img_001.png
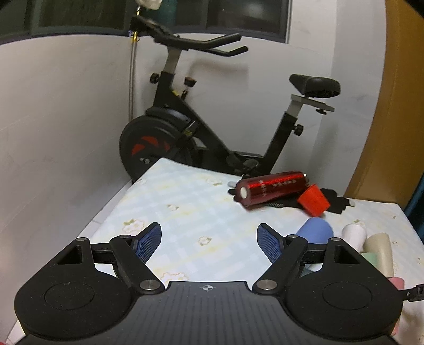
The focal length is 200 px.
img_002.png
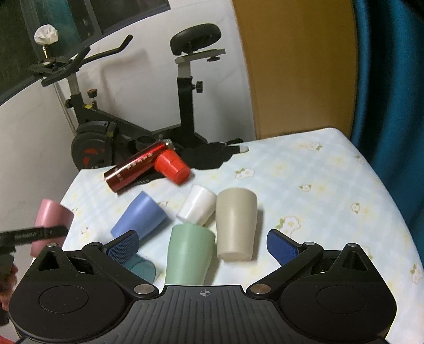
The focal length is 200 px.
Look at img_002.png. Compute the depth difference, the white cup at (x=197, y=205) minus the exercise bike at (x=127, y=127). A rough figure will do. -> -526 millimeters
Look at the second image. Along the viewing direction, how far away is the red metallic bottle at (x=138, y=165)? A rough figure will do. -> 489 millimeters
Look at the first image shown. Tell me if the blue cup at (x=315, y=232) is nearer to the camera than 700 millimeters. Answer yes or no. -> yes
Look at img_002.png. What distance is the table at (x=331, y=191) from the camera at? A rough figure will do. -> 355 millimeters
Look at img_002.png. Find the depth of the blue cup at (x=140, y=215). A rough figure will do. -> 351 millimeters
